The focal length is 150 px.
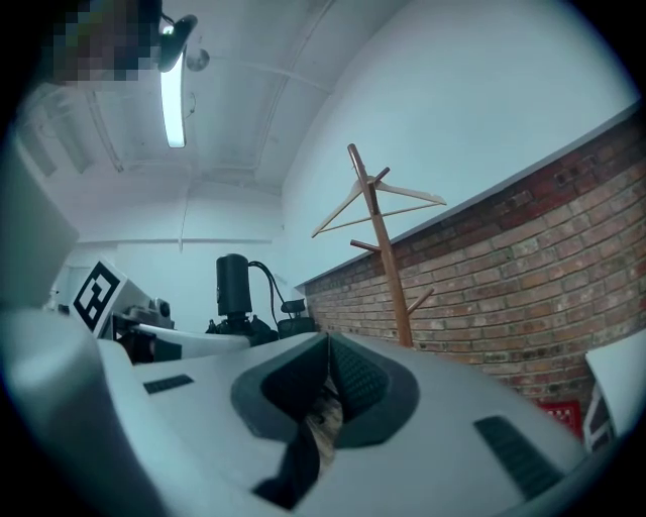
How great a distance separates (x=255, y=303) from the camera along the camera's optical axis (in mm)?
1787

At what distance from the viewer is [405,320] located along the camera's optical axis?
33.2 centimetres

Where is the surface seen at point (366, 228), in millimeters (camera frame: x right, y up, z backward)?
(235, 158, -853)

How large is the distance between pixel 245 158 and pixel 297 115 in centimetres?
95.7

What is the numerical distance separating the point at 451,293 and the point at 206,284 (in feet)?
7.491

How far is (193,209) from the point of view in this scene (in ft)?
5.716

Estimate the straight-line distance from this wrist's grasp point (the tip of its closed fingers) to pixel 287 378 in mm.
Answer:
49

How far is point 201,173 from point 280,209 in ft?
4.686

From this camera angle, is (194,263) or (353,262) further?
(194,263)

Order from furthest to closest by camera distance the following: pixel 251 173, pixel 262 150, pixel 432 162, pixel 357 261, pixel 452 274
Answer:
pixel 251 173 > pixel 262 150 > pixel 357 261 > pixel 452 274 > pixel 432 162

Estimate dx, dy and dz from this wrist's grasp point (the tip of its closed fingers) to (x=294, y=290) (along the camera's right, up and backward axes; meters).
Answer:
(-0.428, -0.414, -1.927)

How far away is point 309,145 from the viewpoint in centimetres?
155.7

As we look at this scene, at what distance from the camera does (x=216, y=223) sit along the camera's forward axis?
1.860m

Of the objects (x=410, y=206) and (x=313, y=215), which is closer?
(x=410, y=206)

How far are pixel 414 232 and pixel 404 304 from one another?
0.465 meters

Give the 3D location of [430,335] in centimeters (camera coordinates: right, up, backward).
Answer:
(52.5, -40.1, -62.9)

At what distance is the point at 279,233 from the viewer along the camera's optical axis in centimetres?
225.5

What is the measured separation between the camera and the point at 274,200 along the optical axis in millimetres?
2405

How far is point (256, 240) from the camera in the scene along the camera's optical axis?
81.30 inches

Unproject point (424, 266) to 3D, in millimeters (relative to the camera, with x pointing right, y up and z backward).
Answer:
(490, -49, -683)

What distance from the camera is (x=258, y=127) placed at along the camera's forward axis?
4.844 feet

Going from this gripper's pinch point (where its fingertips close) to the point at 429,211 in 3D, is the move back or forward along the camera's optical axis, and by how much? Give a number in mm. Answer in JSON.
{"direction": "forward", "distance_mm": 428}

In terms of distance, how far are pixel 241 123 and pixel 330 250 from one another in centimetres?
191.2

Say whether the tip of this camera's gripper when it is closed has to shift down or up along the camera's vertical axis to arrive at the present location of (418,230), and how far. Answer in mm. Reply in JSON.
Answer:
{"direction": "up", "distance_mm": 173}

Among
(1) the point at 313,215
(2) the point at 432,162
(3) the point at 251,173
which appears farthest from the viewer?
(3) the point at 251,173

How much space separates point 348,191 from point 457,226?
69.2 cm

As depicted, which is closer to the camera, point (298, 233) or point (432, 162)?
point (432, 162)
